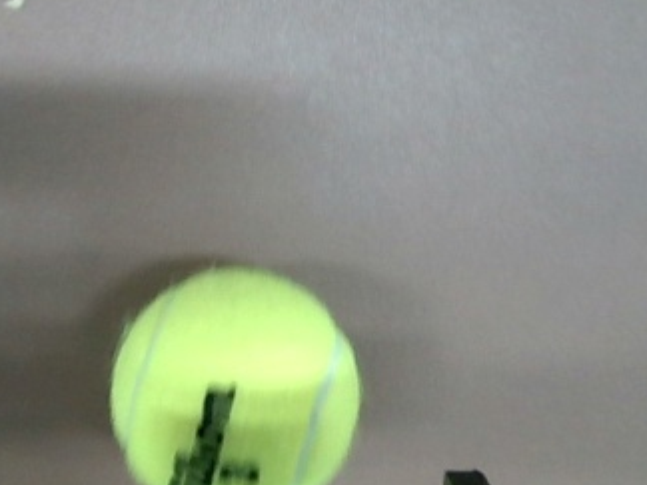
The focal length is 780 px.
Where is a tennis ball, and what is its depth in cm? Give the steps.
Position in the image: (234, 406)
Endpoints: (126, 461), (343, 333)
Apparent size = sqrt((343 - 126)^2 + (461 - 333)^2) = 252 px
Actual size ≈ 6.7 cm
Depth = focal length * actual size / apparent size = 780 * 6.7 / 252 = 20.7 cm
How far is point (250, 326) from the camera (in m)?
0.195
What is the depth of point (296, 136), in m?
0.238
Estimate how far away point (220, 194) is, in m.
0.239
